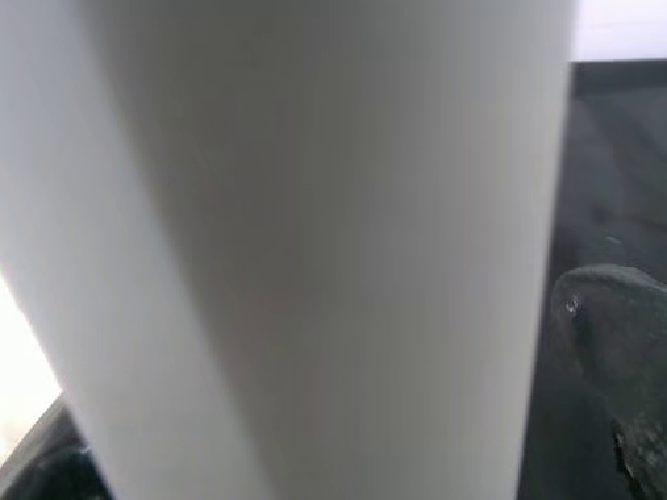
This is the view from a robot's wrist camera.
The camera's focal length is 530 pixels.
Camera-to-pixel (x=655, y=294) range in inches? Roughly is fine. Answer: 3
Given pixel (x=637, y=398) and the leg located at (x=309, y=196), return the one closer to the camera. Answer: leg located at (x=309, y=196)
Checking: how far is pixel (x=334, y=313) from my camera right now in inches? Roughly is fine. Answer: 2
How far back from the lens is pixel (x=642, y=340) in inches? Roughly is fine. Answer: 3
